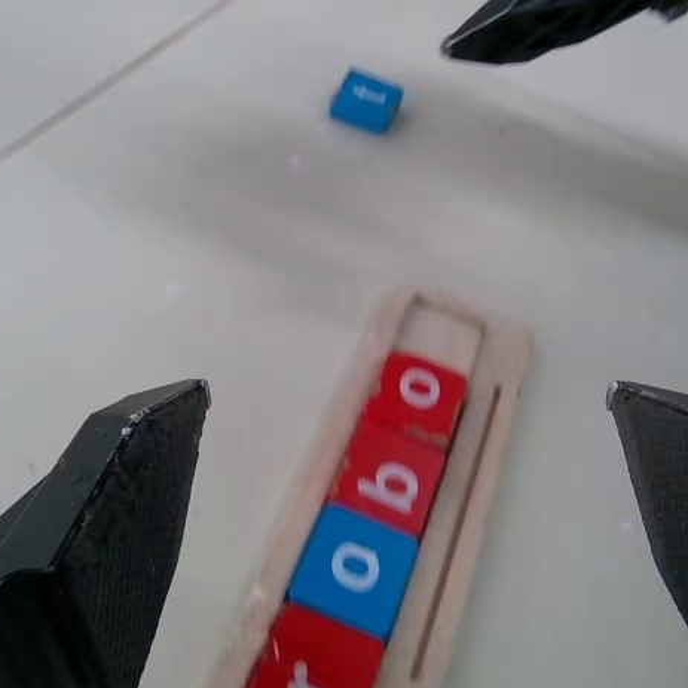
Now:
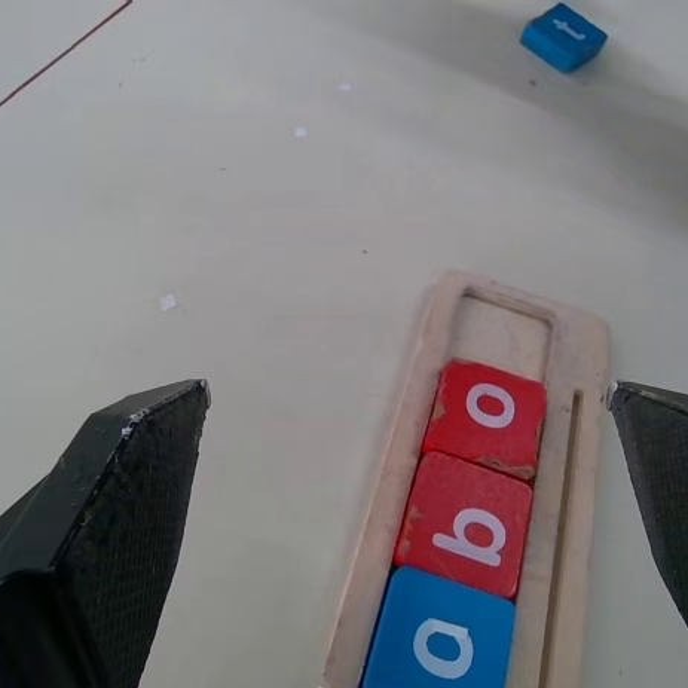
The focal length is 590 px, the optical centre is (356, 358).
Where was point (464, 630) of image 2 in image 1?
[374, 554]
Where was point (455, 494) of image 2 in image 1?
[381, 453]
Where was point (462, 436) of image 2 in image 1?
[393, 409]
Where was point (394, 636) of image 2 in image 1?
[319, 554]
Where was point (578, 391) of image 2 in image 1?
[499, 385]
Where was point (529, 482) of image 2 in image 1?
[444, 451]
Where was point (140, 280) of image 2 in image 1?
[146, 269]
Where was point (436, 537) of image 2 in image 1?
[360, 482]
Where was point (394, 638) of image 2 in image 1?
[318, 555]
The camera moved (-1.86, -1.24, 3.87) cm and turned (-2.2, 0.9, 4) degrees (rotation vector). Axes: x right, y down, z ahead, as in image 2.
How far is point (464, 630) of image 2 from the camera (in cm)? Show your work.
In image 1: (374, 554)
Lens distortion: small
Without the rotation = (374, 554) rotated by (2.2, -0.9, -4) degrees = (377, 528)
Disparity in y = 528 - 630 = -102 px
Pixels from centre = 528 - 358 = 170 px
Depth = (focal length * move down - pixels from centre * move ahead) / disparity = (590 * (-1.24) - 170 * 3.87) / (-102) = (-731.6 - 657.9) / (-102) = -1389.5 / (-102) = 13.6 cm
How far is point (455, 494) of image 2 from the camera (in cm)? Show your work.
In image 1: (381, 453)
Lens distortion: small
Without the rotation = (381, 453) rotated by (2.2, -0.9, -4) degrees = (377, 428)
Disparity in x = 377 - 455 = -78 px
Pixels from centre = 377 - 356 = 21 px
Depth = (focal length * move right - pixels from centre * move ahead) / disparity = (590 * (-1.86) - 21 * 3.87) / (-78) = (-1097.4 - 81.27) / (-78) = -1178.67 / (-78) = 15.1 cm
